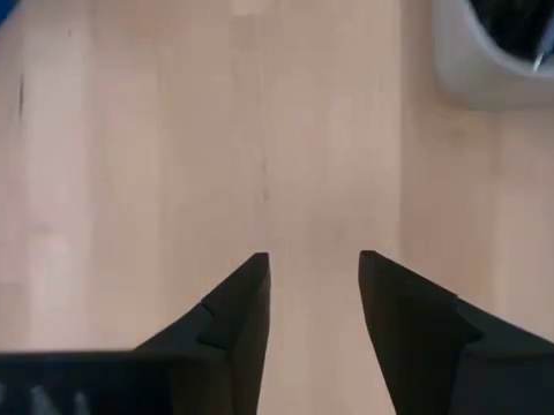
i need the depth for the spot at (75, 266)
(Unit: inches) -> Roughly 9.5 inches from the viewpoint.
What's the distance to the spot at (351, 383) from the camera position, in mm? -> Roughly 208 millimeters.
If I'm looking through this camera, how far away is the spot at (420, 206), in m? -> The camera is 0.198 meters from the spot at (420, 206).
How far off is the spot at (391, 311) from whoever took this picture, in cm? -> Around 8.2 centimeters.
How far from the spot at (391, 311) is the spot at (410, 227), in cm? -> It's about 12.7 centimeters.
